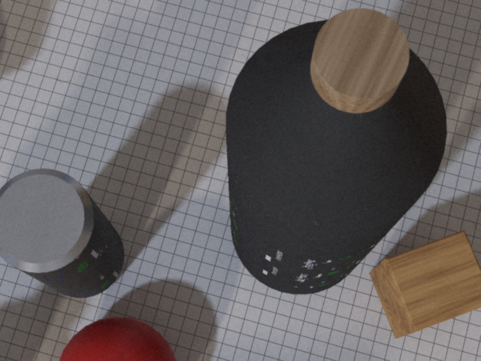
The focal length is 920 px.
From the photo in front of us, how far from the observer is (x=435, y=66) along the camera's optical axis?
2.026ft

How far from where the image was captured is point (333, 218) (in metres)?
0.350

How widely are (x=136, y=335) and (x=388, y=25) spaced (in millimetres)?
288

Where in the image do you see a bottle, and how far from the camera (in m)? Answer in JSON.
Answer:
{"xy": [328, 147], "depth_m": 0.322}

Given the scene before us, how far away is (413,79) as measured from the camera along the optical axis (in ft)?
1.095

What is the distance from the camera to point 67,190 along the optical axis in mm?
461

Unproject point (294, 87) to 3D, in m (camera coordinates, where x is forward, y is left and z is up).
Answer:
(0.321, -0.019, 0.032)

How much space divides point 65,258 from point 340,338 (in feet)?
0.662

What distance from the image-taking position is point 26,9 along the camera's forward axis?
626 millimetres

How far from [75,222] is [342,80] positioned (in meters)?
0.211

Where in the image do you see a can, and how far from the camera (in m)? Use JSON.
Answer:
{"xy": [58, 234], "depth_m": 0.456}

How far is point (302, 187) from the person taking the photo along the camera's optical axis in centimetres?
34.1

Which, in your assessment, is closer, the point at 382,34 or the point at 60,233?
the point at 382,34

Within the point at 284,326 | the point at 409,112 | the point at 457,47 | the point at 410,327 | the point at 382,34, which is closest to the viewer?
the point at 382,34

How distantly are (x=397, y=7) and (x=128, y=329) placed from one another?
0.928 feet

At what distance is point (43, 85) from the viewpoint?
24.18 inches

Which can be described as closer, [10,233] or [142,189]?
[10,233]

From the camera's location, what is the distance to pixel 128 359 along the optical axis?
512mm

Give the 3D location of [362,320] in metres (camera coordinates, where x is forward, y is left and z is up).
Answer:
(0.580, -0.077, -0.088)
